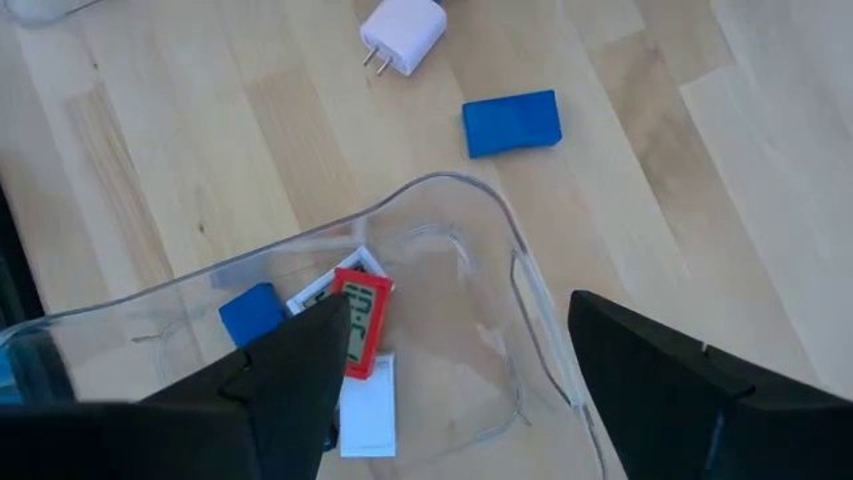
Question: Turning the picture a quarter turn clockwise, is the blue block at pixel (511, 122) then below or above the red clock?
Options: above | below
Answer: below

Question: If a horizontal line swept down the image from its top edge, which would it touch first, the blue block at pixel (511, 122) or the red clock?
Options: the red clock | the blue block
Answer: the blue block

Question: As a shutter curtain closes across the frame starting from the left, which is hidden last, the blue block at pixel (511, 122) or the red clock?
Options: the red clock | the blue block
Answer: the blue block

